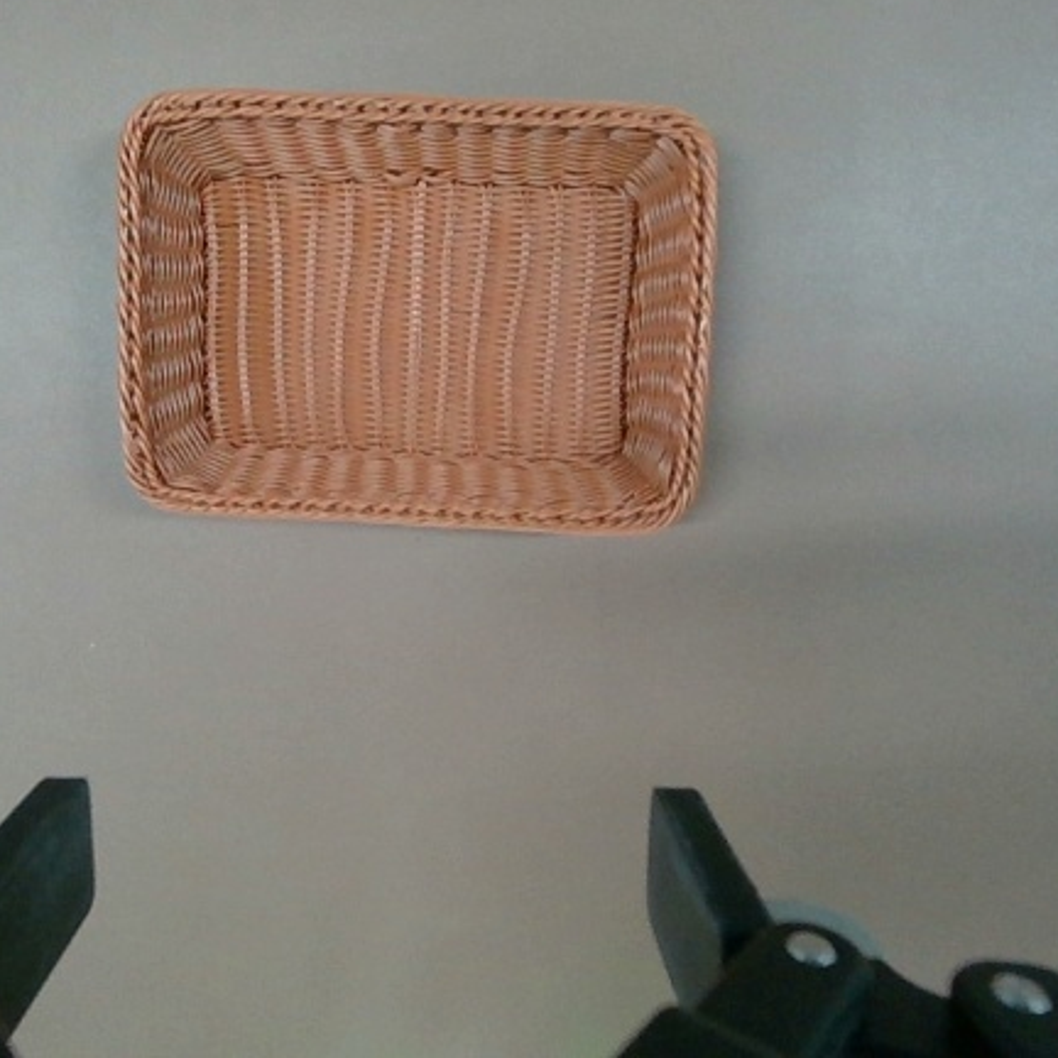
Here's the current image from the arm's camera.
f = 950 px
Give your best guess for how wide the basket is. [m] Digits only.

0.243

Length of the basket? [m] Digits only.

0.344

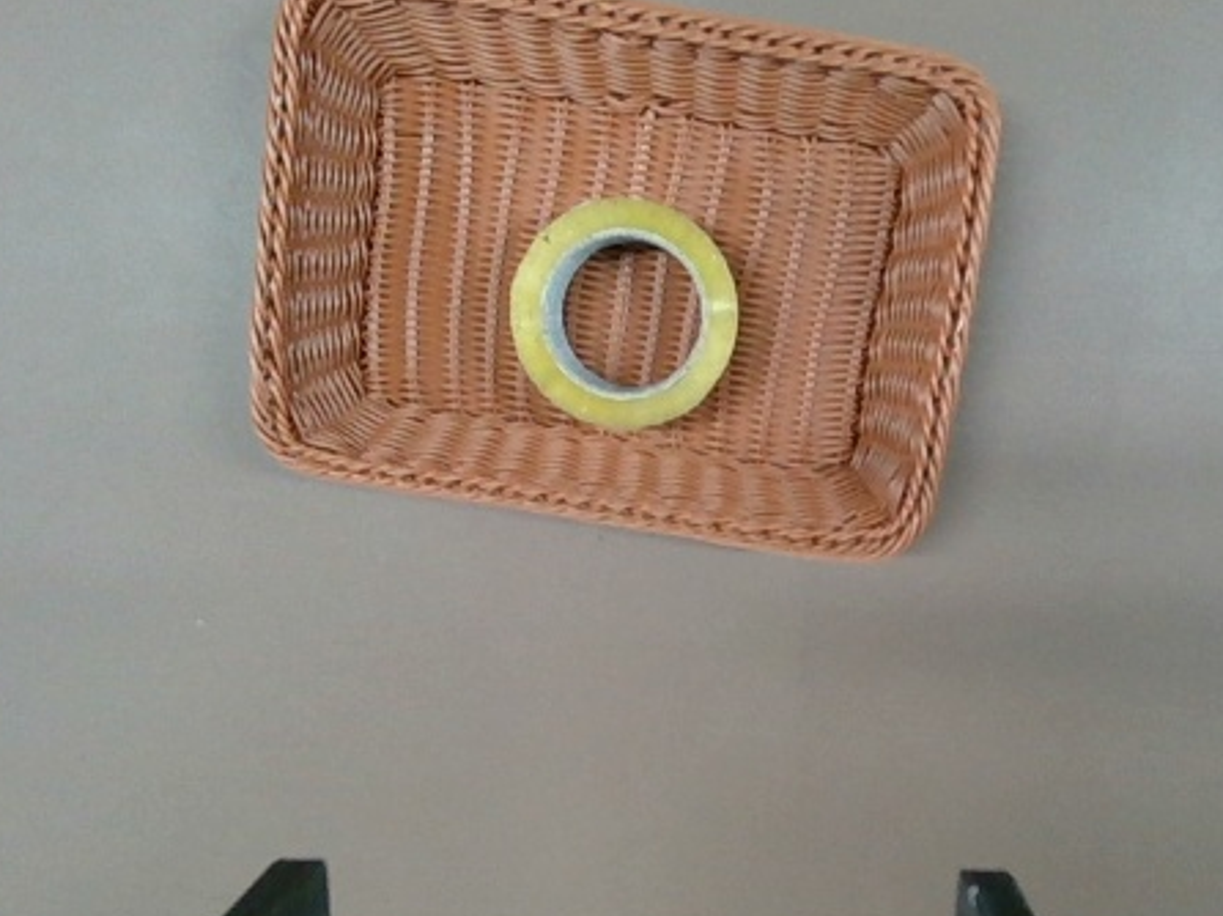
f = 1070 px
Give your best guess for how wide the tape is. [m] Digits only.

0.111

